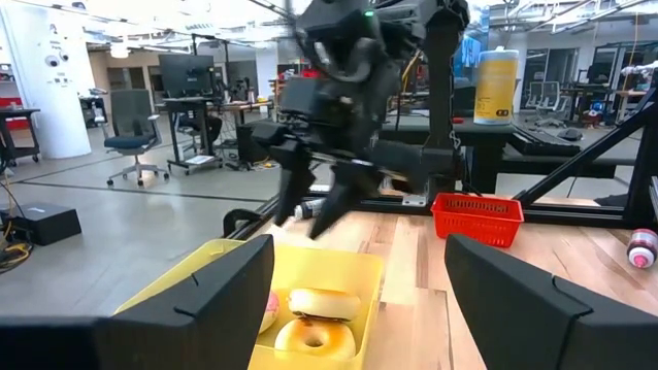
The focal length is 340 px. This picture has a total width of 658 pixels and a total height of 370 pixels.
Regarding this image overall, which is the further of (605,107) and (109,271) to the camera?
(605,107)

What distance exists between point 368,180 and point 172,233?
275.7cm

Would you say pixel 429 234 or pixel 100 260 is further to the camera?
pixel 100 260

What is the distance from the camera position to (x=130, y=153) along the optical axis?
143.09 inches

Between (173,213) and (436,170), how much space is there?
2976mm

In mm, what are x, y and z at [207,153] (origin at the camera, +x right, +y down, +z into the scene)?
(-1799, -474, 4977)

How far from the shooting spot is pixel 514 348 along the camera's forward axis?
0.240 feet

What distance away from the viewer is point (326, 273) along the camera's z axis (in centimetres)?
45.7

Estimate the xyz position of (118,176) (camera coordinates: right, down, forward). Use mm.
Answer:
(-2751, -107, 4351)

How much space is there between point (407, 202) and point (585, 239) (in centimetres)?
33.2

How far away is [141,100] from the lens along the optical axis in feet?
12.181

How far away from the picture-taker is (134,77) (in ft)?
18.364

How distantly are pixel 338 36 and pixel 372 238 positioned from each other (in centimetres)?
41.2

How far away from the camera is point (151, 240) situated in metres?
2.591

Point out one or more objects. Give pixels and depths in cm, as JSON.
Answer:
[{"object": "bin", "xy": [298, 269], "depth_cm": 47.1}]

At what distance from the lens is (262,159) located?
4.791 m

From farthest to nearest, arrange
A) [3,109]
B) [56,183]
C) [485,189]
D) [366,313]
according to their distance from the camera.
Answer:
[3,109], [56,183], [485,189], [366,313]

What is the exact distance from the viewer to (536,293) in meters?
0.066
